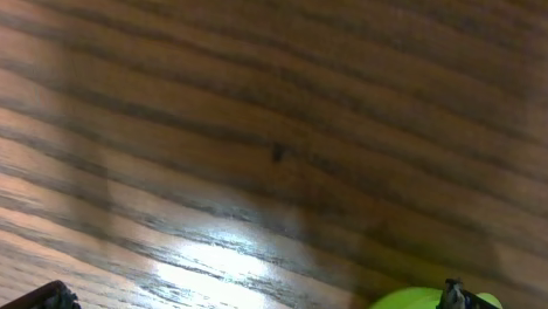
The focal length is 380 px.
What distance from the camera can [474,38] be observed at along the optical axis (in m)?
0.101

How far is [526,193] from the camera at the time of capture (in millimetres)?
109

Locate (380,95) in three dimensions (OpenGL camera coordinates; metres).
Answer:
(0.028, 0.016, -0.103)

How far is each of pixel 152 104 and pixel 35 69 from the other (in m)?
0.033

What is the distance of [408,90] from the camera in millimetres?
103

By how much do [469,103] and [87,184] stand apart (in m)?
0.109

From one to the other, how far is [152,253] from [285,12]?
78 mm

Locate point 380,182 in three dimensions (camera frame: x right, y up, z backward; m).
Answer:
(0.030, -0.008, -0.108)

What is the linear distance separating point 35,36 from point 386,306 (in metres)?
0.124

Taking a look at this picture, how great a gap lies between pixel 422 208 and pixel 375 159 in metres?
0.020

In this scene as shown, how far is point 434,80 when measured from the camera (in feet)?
0.337

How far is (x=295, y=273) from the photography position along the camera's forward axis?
0.372 ft

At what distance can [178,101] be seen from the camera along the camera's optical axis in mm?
103

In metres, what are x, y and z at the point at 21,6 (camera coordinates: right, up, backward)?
(-0.066, 0.039, -0.098)

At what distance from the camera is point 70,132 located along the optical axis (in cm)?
10.4

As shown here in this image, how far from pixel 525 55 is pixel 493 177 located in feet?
0.108

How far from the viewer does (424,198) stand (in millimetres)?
109

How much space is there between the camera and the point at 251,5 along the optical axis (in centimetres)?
9.8
